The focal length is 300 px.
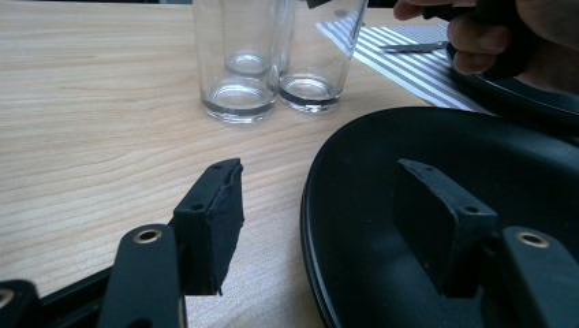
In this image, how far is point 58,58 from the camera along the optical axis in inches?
10.11

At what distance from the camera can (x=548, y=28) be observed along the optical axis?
0.165 meters

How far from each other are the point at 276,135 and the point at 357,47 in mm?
241

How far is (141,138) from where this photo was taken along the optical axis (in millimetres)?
190

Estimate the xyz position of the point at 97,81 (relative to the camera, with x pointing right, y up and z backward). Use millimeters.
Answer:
(-155, 67, -236)

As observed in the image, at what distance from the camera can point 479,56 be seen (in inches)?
8.06

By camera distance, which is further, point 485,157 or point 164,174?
point 485,157

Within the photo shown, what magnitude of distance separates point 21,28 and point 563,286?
1.389 feet

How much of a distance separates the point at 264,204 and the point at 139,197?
0.065 metres

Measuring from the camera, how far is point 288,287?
128 millimetres

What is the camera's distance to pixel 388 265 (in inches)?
5.29

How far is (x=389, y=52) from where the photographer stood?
1.277 ft

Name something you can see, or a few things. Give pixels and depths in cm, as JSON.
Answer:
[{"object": "black plate", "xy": [410, 137], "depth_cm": 18.4}]

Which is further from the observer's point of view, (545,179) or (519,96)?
(519,96)

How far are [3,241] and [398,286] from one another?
171 millimetres

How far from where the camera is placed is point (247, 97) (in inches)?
8.12

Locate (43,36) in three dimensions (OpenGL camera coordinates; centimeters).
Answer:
(-24.0, 12.5, -28.5)

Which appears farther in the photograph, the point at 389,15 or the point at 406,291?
the point at 389,15
